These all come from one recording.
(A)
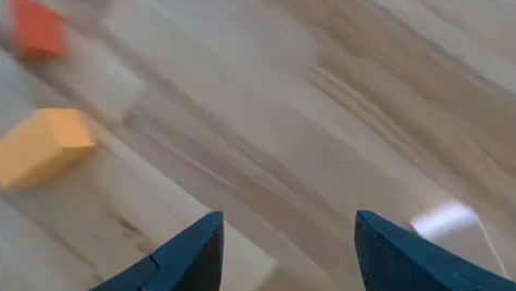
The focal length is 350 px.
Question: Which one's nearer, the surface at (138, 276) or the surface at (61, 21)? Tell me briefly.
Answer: The closer one is the surface at (138, 276).

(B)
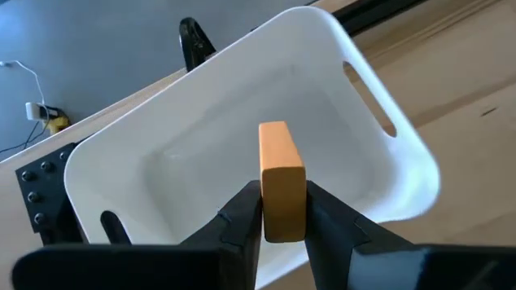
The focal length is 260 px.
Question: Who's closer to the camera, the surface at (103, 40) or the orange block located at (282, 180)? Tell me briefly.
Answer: The orange block located at (282, 180) is closer to the camera.

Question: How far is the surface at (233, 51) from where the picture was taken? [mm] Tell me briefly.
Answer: Depth: 178 millimetres.

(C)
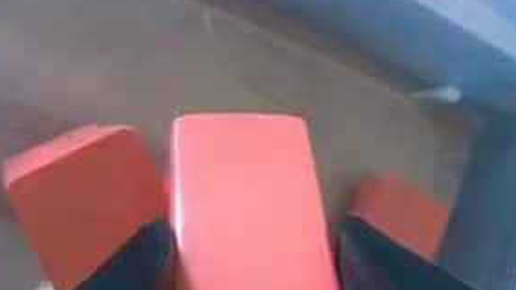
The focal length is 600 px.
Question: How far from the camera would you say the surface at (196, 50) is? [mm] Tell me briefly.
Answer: Somewhere near 199 millimetres.

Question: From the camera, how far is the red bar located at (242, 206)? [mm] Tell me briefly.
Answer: It's 105 millimetres away.

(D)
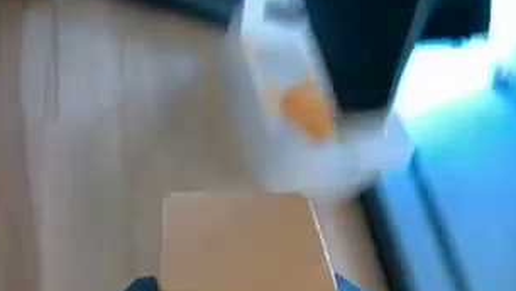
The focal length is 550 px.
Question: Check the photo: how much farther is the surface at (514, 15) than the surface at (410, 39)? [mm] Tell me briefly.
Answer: My estimate is 3629 millimetres.

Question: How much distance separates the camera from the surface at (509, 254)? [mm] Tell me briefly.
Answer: That's 2280 millimetres.

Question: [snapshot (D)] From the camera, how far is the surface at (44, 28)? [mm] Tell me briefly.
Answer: Roughly 484 millimetres from the viewpoint.

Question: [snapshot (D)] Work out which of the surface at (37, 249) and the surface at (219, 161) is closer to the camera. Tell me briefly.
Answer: That would be the surface at (37, 249).

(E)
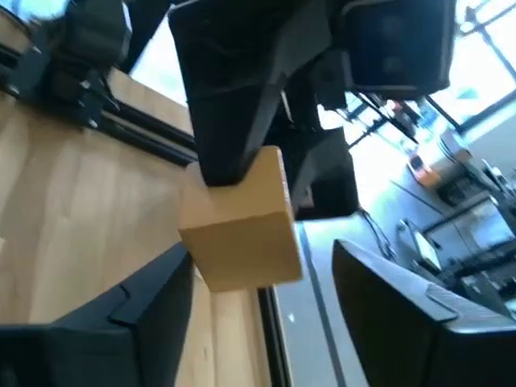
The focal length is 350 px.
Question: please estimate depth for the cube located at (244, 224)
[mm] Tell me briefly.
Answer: 96 millimetres from the camera.

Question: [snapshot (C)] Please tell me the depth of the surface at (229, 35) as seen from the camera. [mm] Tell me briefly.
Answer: I'd estimate 204 millimetres.

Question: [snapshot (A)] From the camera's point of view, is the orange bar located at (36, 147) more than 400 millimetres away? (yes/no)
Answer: no

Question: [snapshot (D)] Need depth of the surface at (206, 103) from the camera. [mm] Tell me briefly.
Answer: The camera is 544 millimetres from the surface at (206, 103).

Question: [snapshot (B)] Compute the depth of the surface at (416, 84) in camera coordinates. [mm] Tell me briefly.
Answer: The camera is 223 millimetres from the surface at (416, 84).

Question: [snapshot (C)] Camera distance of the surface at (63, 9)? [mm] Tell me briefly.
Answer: Roughly 181 millimetres from the viewpoint.

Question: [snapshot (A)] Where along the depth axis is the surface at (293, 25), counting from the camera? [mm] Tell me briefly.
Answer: Close to 220 millimetres.

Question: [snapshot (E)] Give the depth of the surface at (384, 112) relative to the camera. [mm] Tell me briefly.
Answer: Looks like 2809 millimetres.

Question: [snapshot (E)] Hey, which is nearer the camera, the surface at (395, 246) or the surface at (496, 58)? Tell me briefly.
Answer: The surface at (395, 246) is in front.

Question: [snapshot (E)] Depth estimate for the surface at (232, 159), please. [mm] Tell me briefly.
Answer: Around 105 millimetres.

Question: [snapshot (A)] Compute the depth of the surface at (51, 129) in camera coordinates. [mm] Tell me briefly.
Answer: I'd say 222 millimetres.

